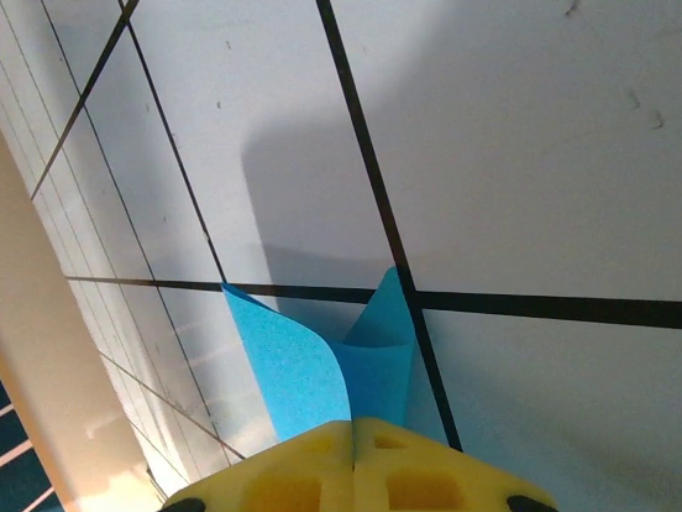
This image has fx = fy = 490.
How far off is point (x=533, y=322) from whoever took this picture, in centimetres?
8.1 centimetres
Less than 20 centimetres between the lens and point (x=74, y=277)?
No
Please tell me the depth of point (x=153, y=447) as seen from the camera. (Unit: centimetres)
53.9 centimetres
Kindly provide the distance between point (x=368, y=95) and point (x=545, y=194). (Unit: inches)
1.5 inches
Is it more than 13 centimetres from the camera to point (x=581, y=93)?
No
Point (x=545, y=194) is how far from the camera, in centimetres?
7.1 centimetres
